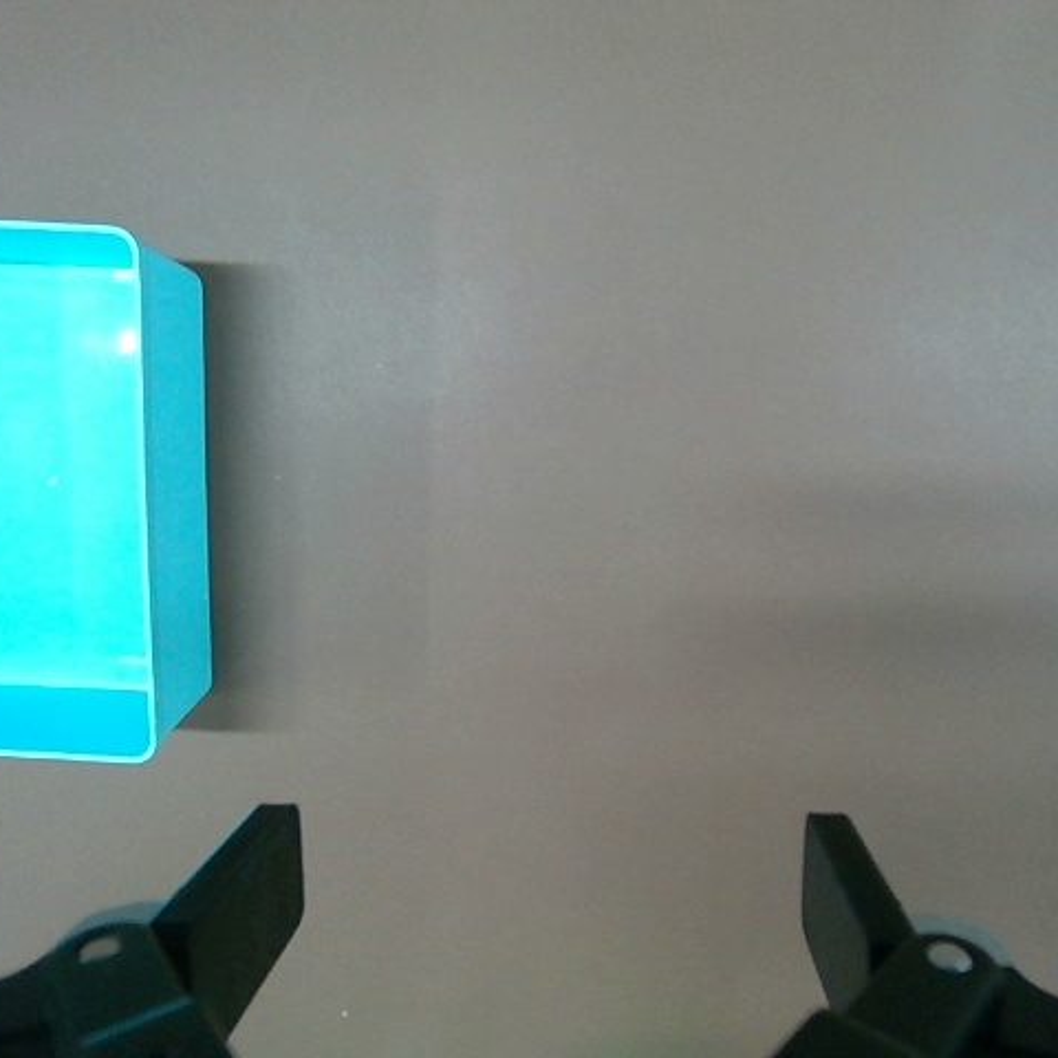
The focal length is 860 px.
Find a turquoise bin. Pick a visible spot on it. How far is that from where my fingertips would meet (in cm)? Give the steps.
Where the fingertips would meet: at (555, 861), depth ~ 16.4 cm
Turquoise bin: at (51, 340), depth ~ 58.6 cm
Forward = object depth - fingertip depth = 58.6 - 16.4 = 42.2 cm
Right of the fingertips ~ -37.5 cm
Down from the fingertips ~ -19.9 cm
Distance = sqrt(forward**2 + right**2 + down**2) = sqrt(42.2**2 + (-37.5)**2 + (-19.9)**2) = 59.9 cm
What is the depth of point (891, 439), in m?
0.598
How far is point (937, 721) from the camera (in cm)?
62.9
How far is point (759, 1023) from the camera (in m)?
0.667
